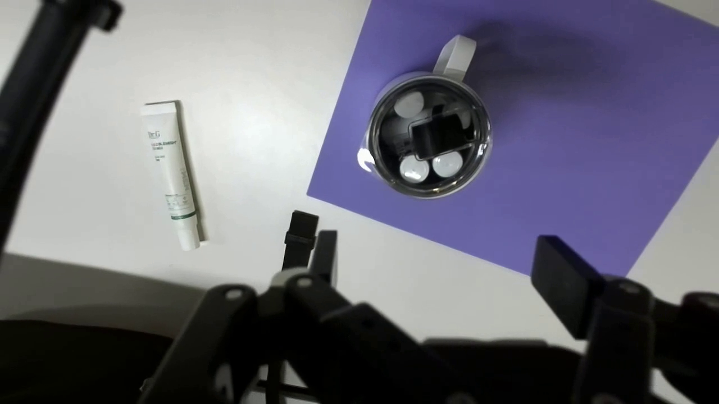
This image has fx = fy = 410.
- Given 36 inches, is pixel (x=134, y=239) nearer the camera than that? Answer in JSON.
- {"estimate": true}
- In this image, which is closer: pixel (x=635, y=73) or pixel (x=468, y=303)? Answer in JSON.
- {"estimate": "pixel (x=635, y=73)"}
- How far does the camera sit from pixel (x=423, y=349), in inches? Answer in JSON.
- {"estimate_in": 3.3}
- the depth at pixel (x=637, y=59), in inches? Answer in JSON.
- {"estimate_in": 13.7}
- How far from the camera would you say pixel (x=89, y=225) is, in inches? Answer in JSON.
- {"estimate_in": 17.0}
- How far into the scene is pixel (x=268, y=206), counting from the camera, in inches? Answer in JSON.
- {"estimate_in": 16.3}
